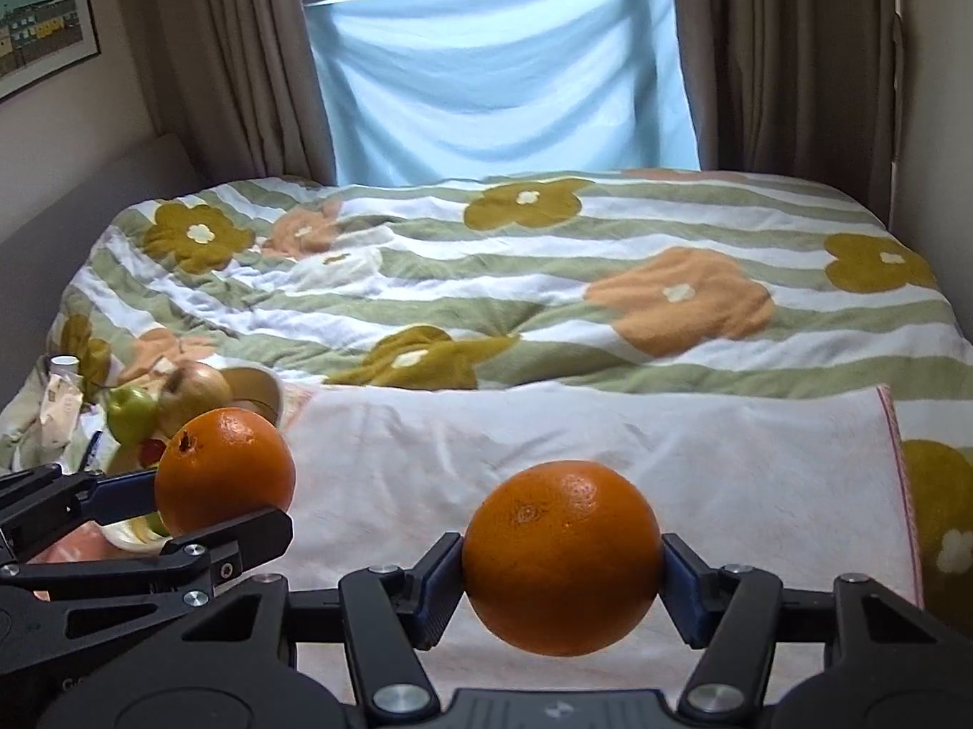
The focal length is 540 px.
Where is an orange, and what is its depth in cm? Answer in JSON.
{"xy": [563, 547], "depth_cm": 11.5}
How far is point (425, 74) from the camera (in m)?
1.318
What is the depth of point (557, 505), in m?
0.120
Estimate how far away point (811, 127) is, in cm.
111.0
